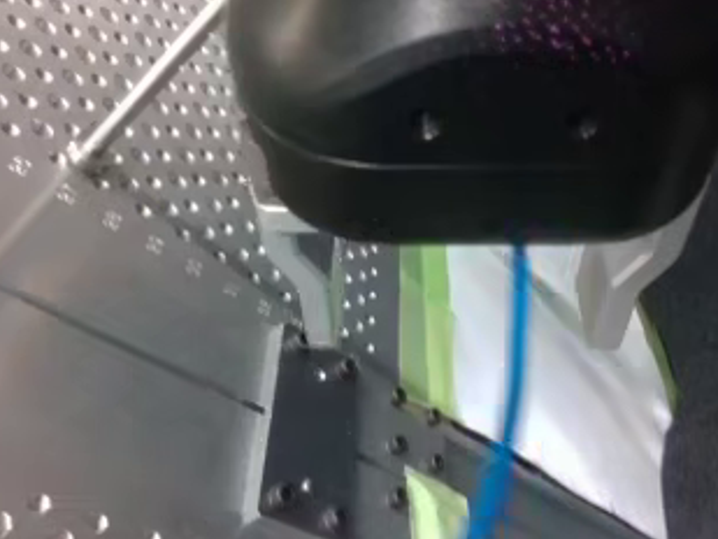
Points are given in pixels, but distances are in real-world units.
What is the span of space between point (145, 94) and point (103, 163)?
44 millimetres

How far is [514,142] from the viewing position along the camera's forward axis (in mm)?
83

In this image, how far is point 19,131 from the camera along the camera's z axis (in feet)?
0.975

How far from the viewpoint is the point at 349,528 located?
0.308 meters

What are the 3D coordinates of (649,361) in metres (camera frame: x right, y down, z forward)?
(0.319, 0.101, 0.755)

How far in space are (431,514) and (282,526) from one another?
0.096 metres

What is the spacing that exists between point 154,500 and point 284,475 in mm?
58

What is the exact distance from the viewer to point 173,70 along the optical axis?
281 mm

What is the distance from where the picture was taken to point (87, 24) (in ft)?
1.180

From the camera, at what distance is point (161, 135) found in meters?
0.355

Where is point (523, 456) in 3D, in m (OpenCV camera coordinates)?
(0.108, 0.123, 0.453)

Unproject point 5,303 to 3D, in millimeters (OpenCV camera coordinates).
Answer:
(-122, 12, 254)

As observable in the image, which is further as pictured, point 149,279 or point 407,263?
point 407,263

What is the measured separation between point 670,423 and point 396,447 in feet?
1.505

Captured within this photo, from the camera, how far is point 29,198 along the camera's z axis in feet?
0.931

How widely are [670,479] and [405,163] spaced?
62.9 cm

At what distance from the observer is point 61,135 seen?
311mm

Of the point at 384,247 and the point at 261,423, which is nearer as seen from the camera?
the point at 261,423

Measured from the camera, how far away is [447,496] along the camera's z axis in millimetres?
369

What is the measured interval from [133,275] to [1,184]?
5.8cm

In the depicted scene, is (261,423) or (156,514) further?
(261,423)

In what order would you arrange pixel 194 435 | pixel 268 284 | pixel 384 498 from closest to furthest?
pixel 194 435
pixel 384 498
pixel 268 284

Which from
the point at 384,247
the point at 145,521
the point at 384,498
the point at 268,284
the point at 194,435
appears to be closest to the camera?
the point at 145,521
